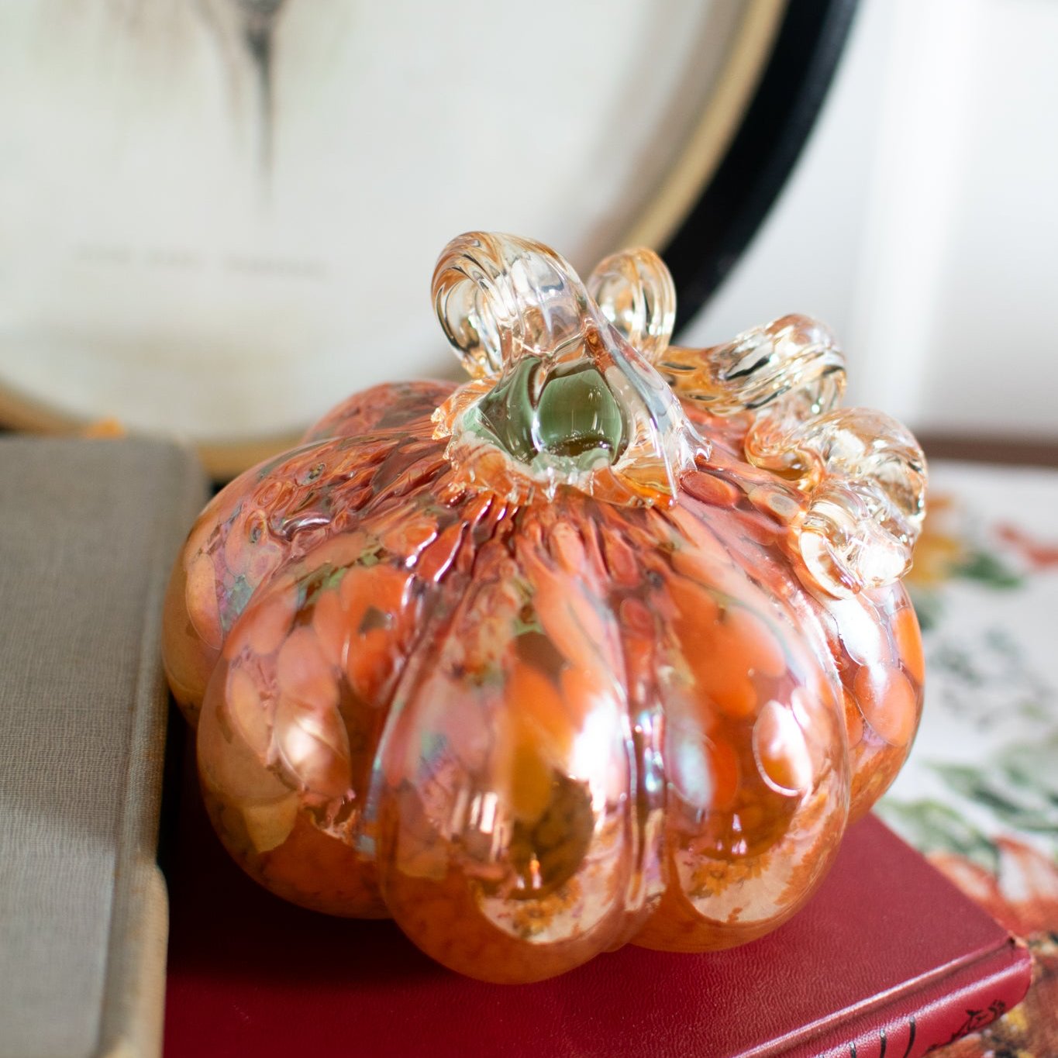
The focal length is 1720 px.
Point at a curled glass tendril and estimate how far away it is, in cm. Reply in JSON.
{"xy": [636, 393], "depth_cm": 30.8}
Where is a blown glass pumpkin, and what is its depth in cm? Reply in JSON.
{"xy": [562, 629], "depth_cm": 29.2}
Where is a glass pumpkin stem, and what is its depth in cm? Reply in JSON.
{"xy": [561, 373], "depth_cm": 30.4}
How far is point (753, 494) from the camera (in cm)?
32.6
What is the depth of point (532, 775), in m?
0.28
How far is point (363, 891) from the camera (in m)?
0.31
